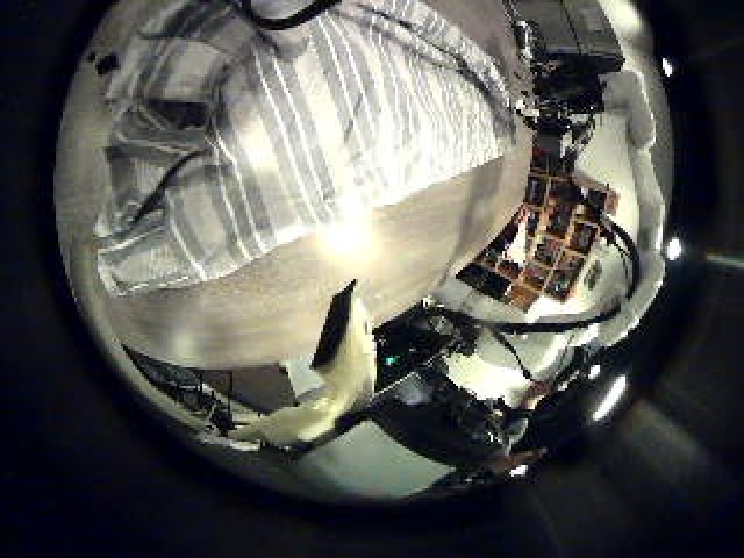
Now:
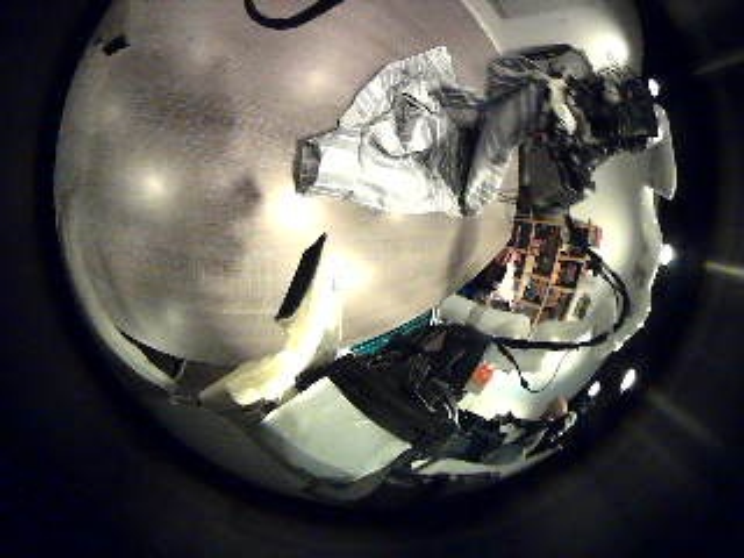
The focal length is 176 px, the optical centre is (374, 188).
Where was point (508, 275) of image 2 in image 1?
[519, 235]
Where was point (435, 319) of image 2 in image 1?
[429, 301]
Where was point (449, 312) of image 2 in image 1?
[442, 298]
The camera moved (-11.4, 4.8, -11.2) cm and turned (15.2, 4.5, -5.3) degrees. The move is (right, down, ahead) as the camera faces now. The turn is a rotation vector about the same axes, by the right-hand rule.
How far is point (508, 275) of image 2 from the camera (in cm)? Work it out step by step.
In image 1: (519, 235)
Lens distortion: too large to triangulate
Depth by eye: about 134.6 cm
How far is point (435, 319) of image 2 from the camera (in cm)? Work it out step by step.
In image 1: (429, 301)
Lens distortion: too large to triangulate
Depth by eye: about 51.5 cm
